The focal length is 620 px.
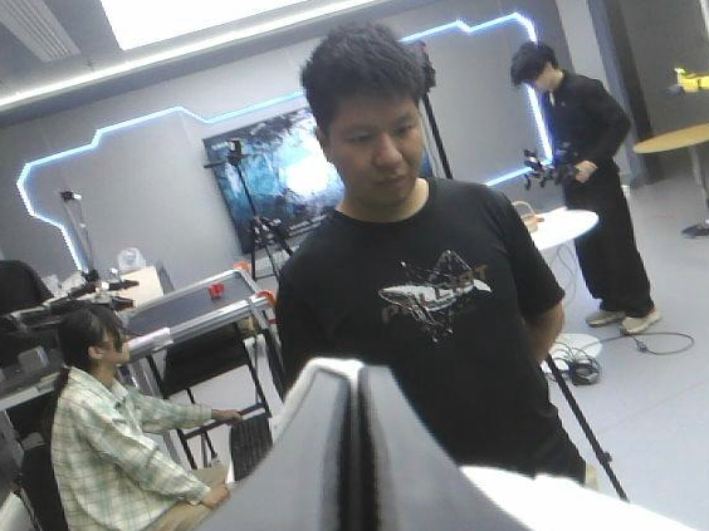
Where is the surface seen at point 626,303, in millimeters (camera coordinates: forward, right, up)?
(3329, 1438, -198)

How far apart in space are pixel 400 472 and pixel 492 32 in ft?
18.853

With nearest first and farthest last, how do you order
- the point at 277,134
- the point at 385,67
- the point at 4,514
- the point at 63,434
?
1. the point at 385,67
2. the point at 63,434
3. the point at 4,514
4. the point at 277,134

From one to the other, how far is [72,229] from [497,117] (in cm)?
359.1

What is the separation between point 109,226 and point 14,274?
1.604 metres

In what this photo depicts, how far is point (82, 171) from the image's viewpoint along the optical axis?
4.751 metres

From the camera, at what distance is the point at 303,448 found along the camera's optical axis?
0.285 ft

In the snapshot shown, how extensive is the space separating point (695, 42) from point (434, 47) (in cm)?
196.9

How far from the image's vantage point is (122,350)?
96.08 inches

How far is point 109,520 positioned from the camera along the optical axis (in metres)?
2.196

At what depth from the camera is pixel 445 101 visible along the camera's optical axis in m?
5.315

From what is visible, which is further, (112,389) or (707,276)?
(707,276)

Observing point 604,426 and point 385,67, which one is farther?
point 604,426

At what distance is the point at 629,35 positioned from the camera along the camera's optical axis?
5.081m

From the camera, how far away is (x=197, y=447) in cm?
307.1

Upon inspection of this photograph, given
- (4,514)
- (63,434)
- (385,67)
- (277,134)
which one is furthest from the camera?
(277,134)

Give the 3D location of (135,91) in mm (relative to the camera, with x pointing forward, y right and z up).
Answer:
(4790, -1697, 1355)

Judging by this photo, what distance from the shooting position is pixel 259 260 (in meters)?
3.947

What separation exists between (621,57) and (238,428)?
14.395ft

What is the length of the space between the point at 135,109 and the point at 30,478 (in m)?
2.928

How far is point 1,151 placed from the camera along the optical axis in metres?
4.637

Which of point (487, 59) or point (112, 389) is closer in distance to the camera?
point (112, 389)

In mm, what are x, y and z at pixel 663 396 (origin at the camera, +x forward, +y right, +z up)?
(2733, 1328, -563)
